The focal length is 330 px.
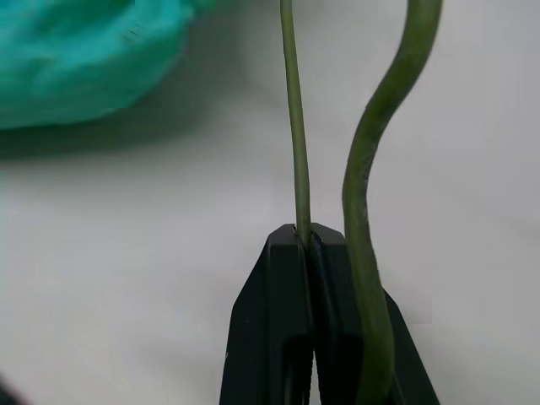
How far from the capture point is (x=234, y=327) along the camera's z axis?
63mm

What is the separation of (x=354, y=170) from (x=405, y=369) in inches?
1.42

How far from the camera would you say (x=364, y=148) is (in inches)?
2.14

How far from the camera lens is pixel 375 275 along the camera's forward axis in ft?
0.188

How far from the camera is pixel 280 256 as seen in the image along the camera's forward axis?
71mm

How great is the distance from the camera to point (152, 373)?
135 millimetres

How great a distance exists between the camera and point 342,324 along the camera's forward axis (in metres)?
0.058

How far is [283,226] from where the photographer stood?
8.8cm

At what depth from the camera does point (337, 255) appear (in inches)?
2.74

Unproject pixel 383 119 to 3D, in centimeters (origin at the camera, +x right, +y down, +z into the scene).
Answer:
(1.9, -1.3, 5.3)

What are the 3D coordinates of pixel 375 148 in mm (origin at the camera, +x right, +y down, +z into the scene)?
(18, -9, 55)

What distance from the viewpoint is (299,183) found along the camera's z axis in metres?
0.089

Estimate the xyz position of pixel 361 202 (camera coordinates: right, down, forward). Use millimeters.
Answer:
(16, 0, 55)

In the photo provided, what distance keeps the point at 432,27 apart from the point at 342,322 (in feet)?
0.159
